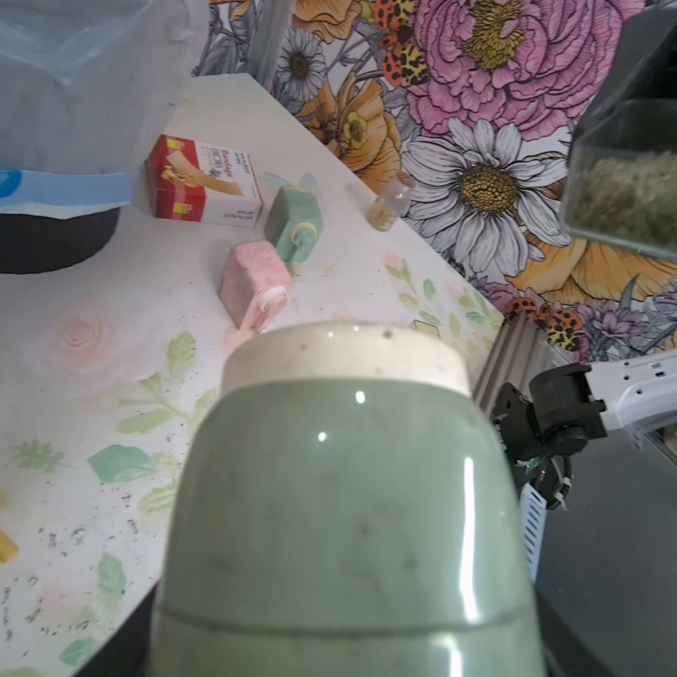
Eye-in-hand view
The forward distance from the fingertips along the approach axis to the pink sharpener is 0.317m.
I need to move sideways to line up with the pink sharpener, and the move is 0.097m to the left.
